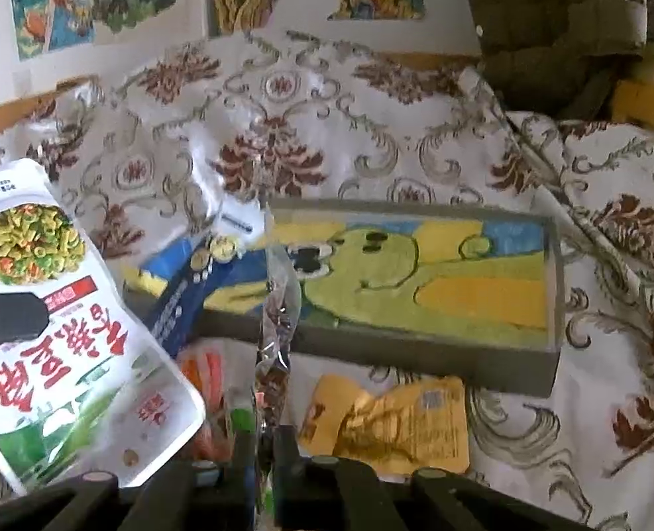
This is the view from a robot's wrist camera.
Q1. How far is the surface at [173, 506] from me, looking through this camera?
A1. The depth is 69mm.

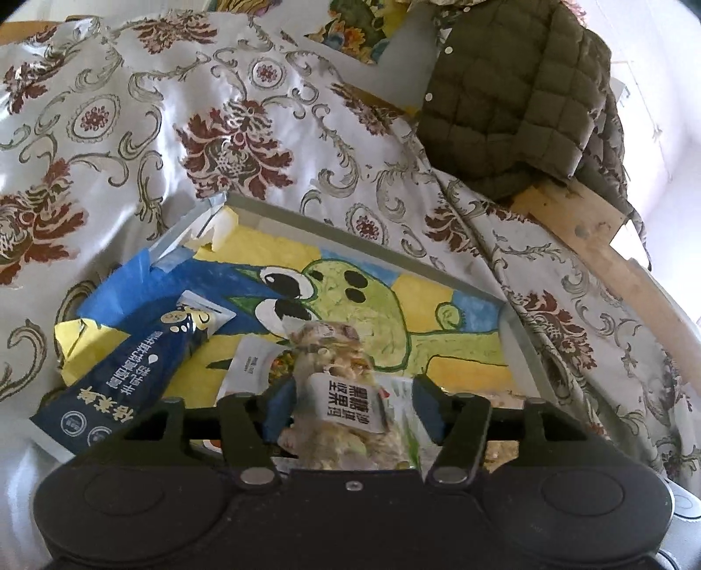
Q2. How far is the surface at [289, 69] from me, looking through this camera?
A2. The depth is 430mm.

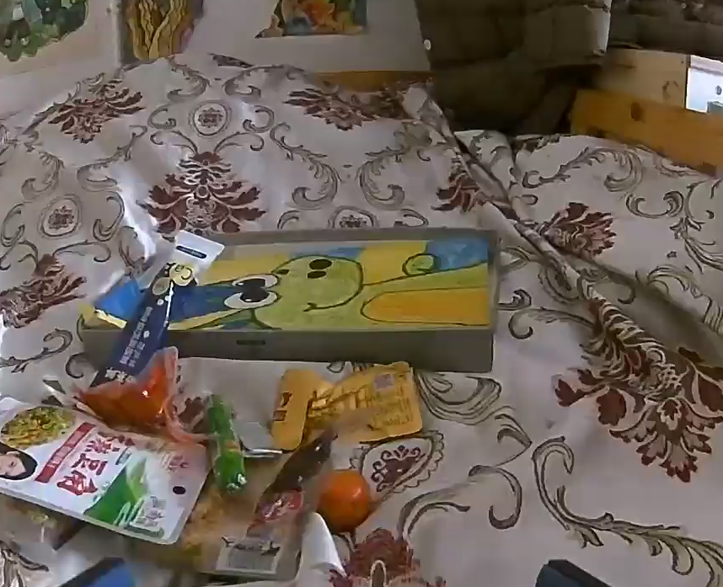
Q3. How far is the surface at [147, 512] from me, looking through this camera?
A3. The depth is 296mm.

